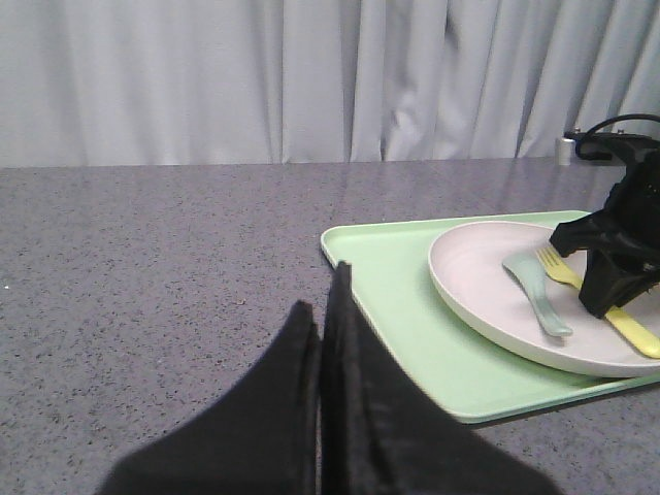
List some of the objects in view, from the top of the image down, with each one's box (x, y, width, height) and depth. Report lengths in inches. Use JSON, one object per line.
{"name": "gray curtain", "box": [0, 0, 660, 167], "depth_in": 24.4}
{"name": "green tray", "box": [321, 211, 339, 212], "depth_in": 14.2}
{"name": "light green spoon", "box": [502, 253, 70, 84], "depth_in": 18.9}

